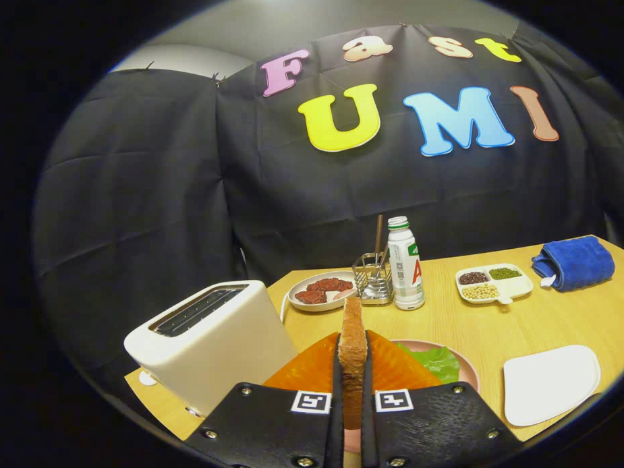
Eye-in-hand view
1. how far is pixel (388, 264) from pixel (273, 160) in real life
approx. 64.4 cm
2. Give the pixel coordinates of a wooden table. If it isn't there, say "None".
(525, 331)
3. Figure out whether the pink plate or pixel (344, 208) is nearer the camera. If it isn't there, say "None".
the pink plate
